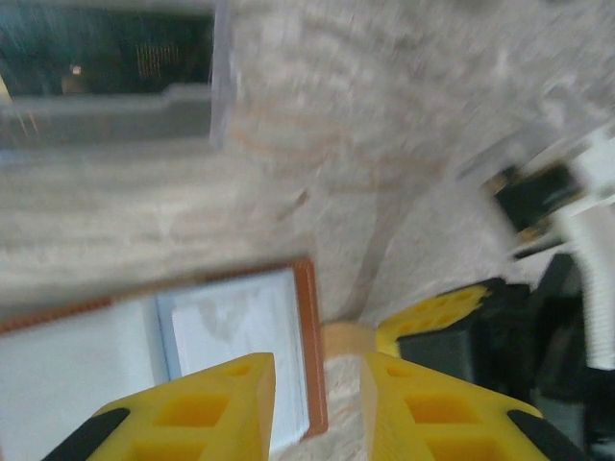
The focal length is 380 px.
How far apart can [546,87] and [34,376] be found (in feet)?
1.23

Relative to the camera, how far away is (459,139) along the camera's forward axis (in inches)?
10.08

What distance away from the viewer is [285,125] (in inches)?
7.86

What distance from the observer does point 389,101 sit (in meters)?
0.23

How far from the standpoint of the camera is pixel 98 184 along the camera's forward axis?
16.3 cm

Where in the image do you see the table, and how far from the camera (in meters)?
(336, 115), 0.213 meters

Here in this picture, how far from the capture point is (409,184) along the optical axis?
9.44 inches

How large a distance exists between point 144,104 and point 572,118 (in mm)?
329

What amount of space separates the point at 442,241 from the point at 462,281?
0.120ft

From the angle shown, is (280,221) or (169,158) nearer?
(169,158)

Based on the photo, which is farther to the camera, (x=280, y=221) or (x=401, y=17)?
(x=401, y=17)

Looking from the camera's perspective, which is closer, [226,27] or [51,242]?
[51,242]

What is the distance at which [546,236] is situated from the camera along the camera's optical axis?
0.387 feet

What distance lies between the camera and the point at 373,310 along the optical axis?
23.5cm

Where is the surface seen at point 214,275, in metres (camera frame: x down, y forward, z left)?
(0.022, 0.189, 0.049)

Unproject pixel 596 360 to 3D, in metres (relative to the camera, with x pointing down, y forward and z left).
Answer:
(0.041, 0.118, -0.090)

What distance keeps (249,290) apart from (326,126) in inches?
3.90

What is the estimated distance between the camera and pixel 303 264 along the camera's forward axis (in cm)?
20.8
